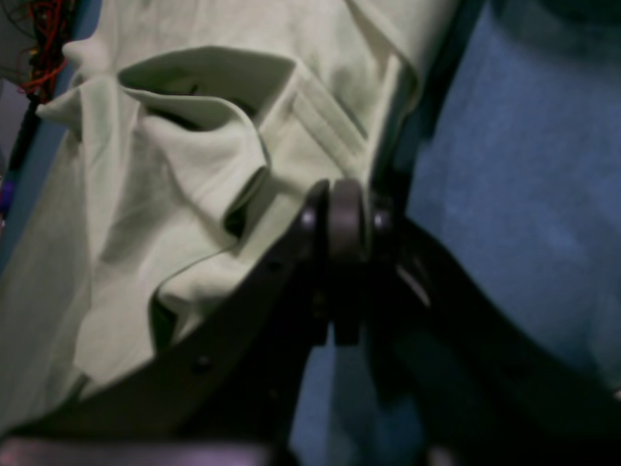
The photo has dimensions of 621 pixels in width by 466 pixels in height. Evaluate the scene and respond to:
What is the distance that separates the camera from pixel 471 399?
0.059 metres

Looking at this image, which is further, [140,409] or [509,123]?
[509,123]

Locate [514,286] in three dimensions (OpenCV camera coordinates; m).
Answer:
(0.061, 0.016, 0.109)

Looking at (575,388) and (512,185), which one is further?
(512,185)

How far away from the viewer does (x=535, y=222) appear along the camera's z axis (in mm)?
108

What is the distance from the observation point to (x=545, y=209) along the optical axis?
10.7cm

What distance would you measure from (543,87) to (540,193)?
0.033m

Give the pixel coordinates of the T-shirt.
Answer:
[189, 148]

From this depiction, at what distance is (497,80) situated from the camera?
0.121 meters

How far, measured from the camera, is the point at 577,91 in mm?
103

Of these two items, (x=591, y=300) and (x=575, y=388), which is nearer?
(x=575, y=388)

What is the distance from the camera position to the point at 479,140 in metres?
0.124

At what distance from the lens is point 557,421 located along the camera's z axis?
0.046m

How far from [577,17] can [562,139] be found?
3.7cm

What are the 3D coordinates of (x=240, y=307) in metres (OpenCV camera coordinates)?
(-0.012, 0.013, 0.072)

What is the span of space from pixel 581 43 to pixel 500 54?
2.4cm

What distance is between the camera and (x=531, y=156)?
0.112 metres
